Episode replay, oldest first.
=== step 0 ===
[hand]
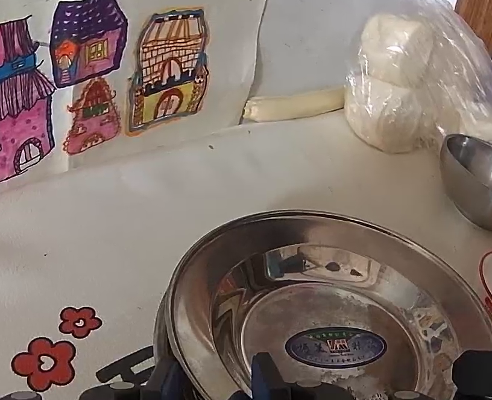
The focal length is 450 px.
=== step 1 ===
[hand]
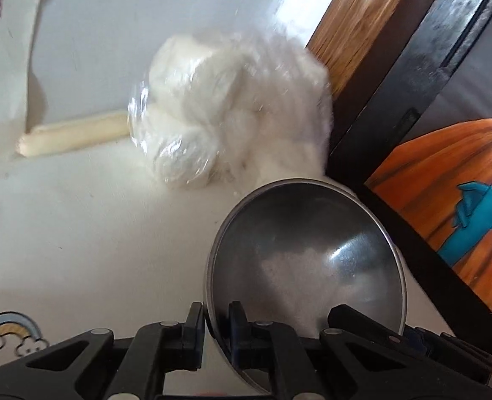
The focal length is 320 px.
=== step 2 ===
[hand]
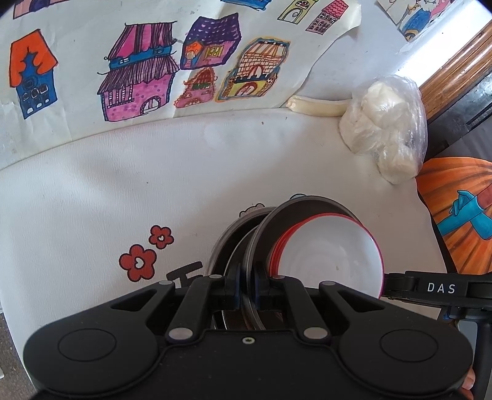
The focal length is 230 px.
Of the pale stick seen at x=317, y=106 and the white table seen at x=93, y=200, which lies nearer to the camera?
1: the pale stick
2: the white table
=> 2
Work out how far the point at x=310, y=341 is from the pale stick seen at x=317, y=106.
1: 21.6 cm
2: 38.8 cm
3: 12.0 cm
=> 2
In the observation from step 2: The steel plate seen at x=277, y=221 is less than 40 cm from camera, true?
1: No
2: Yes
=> 2
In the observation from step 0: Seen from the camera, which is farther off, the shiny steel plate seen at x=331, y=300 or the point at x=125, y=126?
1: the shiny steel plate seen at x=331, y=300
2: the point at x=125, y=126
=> 2
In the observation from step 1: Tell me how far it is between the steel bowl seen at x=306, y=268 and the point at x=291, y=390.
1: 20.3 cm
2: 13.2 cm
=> 2
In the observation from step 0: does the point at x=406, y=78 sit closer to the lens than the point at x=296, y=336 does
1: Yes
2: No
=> 2
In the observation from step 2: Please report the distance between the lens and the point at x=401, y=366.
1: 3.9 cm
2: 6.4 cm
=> 1
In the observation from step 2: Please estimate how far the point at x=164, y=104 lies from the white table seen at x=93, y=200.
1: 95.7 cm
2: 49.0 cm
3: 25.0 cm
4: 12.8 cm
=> 4
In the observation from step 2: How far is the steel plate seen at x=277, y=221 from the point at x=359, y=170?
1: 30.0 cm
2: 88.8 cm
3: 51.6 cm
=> 1
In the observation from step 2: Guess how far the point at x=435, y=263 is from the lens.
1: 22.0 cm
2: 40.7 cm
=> 2
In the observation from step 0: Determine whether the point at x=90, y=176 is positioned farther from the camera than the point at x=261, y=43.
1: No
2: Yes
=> 1
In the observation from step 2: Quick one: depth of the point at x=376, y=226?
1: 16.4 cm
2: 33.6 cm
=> 2
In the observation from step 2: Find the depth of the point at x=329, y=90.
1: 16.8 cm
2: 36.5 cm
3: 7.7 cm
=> 2
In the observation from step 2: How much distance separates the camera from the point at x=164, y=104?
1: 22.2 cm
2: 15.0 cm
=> 1
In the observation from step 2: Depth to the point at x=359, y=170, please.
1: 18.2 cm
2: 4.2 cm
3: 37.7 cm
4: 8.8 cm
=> 3
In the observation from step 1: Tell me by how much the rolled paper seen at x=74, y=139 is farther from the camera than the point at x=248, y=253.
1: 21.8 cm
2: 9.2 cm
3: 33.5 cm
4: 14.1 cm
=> 2
